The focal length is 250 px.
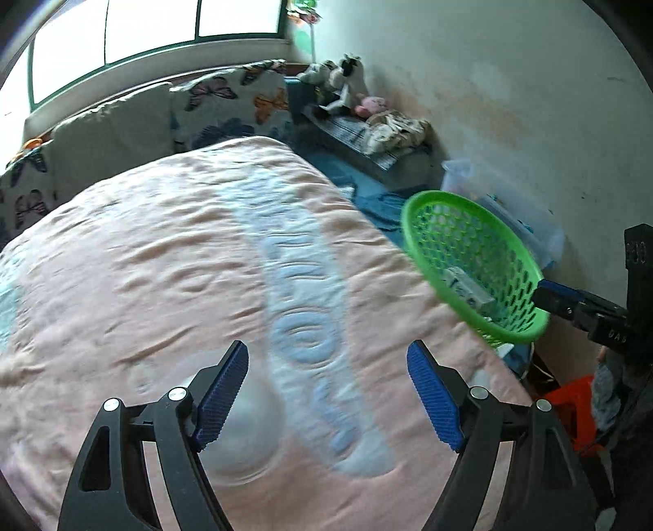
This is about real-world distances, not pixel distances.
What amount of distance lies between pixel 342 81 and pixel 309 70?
213mm

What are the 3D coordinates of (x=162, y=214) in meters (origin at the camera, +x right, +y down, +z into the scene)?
(-0.213, -0.083, 0.269)

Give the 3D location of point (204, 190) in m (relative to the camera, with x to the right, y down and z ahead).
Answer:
(-0.171, -0.123, 0.309)

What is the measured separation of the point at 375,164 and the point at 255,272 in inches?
35.41

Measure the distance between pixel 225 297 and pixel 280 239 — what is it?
0.300 feet

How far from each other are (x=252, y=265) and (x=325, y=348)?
4.22 inches

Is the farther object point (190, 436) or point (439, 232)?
point (439, 232)

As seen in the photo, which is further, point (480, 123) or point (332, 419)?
point (480, 123)

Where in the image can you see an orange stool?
(571,409)

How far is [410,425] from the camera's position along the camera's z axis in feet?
0.520

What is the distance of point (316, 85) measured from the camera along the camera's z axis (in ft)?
3.474

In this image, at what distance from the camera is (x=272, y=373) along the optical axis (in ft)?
0.576

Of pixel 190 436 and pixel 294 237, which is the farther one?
pixel 294 237

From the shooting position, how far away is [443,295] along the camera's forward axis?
9.16 inches

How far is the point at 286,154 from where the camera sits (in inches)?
15.64

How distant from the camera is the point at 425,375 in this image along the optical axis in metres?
0.090

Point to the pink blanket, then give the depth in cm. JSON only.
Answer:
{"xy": [163, 266], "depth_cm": 22.0}

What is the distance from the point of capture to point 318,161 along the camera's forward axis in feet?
3.512

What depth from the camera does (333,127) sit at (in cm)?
106.7
